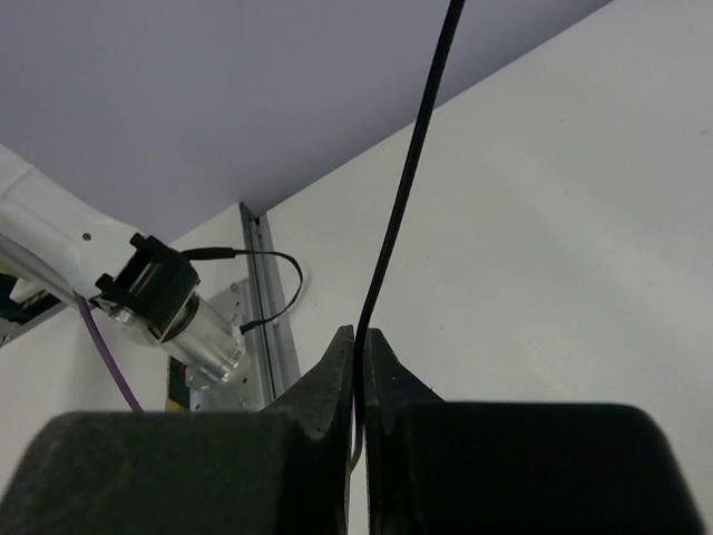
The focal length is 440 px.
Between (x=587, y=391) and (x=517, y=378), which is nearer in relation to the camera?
(x=587, y=391)

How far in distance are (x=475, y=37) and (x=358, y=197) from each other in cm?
30.9

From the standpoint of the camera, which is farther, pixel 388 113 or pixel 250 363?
pixel 388 113

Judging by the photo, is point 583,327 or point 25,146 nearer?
point 583,327

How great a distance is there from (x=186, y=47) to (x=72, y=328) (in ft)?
1.544

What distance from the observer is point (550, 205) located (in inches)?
17.09

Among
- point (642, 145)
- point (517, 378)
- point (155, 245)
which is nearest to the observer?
point (517, 378)

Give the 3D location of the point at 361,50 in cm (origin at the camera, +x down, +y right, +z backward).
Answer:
(-31.2, -0.1, -61.8)

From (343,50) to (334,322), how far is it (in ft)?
1.291

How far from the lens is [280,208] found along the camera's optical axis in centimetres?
66.4

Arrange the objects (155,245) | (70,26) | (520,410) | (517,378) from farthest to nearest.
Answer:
(70,26)
(155,245)
(517,378)
(520,410)

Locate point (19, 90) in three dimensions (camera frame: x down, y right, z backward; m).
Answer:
(-0.224, -0.427, -0.540)

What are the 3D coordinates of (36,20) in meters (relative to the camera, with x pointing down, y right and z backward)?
(-0.290, -0.378, -0.504)

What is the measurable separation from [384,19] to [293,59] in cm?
13.8

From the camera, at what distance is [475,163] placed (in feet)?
1.735

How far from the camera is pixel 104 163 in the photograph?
2.051ft

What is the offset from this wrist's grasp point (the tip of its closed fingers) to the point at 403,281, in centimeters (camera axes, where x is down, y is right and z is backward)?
(-1.2, 4.6, -30.8)

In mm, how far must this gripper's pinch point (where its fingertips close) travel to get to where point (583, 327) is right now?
263

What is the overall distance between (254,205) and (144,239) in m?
0.356

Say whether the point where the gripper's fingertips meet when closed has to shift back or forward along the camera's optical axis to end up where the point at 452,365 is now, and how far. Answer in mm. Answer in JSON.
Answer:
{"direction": "forward", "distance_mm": 223}

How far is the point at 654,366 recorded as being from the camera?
30.2 cm

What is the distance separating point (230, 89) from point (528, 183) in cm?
41.9

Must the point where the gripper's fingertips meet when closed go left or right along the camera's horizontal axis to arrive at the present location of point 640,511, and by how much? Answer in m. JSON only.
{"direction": "right", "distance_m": 0.021}

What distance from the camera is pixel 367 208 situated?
56.5 centimetres

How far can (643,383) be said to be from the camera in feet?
0.980

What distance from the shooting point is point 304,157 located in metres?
0.697

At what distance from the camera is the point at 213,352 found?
0.451 metres
